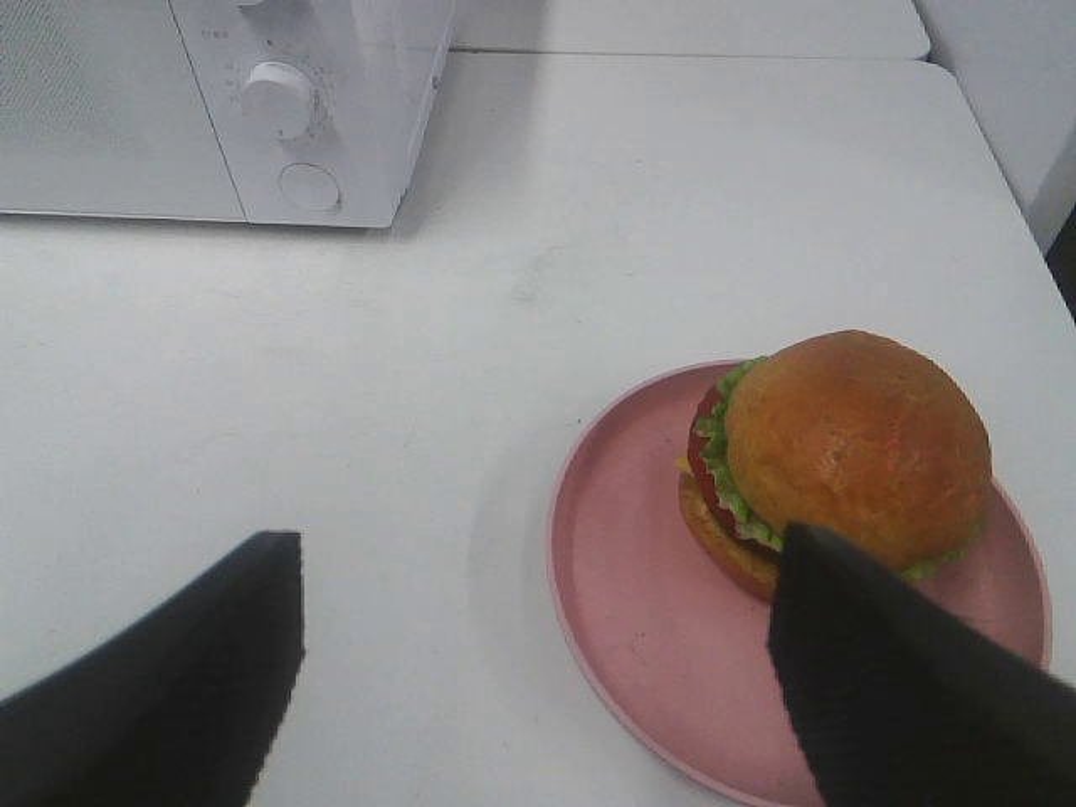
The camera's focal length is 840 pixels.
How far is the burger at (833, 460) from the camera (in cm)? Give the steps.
True span ≈ 12.3 cm
Edges: (681, 481), (988, 440)
Apparent span = √((988 - 681)² + (481 - 440)²) = 310 px
Distance from the camera = focal length × true span / apparent span = 840 × 12.3 / 310 = 33.3 cm
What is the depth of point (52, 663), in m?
0.368
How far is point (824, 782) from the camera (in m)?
0.106
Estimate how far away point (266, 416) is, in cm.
45.0
